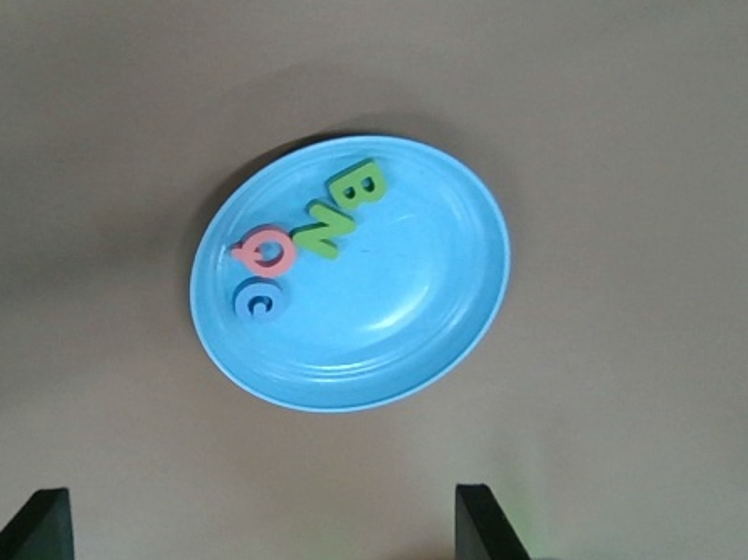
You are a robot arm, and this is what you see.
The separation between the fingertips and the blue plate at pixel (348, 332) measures 277 millimeters.
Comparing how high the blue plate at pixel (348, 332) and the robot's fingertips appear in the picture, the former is higher.
